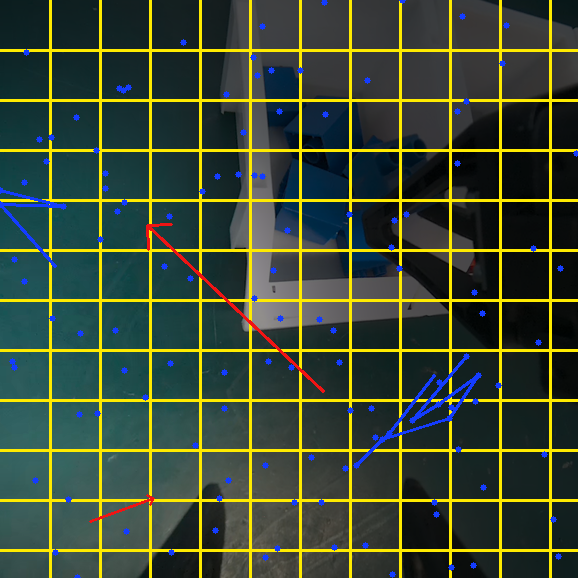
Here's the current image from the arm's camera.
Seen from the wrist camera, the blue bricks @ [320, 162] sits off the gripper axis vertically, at 2 inches up.
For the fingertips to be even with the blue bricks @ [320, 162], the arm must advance 7 inches.
